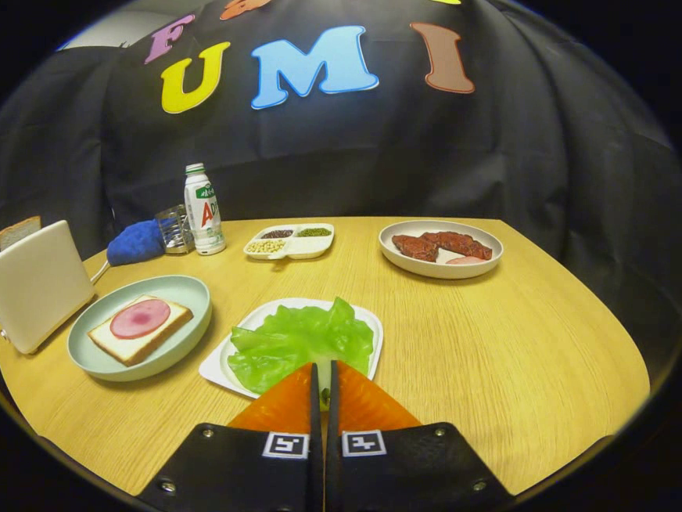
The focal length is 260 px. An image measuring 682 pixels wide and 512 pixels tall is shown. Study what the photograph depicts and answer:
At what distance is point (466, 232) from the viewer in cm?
44.4

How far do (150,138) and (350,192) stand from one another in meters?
0.793

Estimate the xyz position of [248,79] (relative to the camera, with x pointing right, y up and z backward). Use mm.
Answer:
(-263, 609, -548)

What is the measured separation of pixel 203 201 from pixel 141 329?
0.321 metres

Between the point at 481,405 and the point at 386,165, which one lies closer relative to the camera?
the point at 481,405

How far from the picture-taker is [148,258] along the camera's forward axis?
46.7cm

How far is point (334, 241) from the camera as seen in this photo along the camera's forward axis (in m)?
0.509

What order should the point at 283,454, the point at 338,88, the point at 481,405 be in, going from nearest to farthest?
the point at 283,454 → the point at 481,405 → the point at 338,88

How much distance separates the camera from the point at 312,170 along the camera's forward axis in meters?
0.645

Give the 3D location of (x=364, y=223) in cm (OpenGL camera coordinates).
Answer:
(5.6, 8.9, -60.9)

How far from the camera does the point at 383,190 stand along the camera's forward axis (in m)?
0.651

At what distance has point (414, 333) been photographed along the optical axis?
0.772ft

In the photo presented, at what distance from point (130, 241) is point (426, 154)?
76.6 cm

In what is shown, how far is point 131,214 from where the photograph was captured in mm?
808

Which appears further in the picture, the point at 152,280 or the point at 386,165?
the point at 386,165

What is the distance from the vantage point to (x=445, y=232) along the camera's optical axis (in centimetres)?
46.3

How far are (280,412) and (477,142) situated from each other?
2.450ft

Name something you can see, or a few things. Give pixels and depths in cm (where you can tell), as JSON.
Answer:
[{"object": "cream toaster", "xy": [34, 282]}, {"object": "blue cloth", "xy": [135, 243], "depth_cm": 44.2}, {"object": "leafy greens", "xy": [297, 341], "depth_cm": 17.0}, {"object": "white bottle", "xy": [204, 209], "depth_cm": 44.4}, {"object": "pale green plate", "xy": [187, 286], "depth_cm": 30.6}, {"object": "small glass", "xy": [176, 228]}]
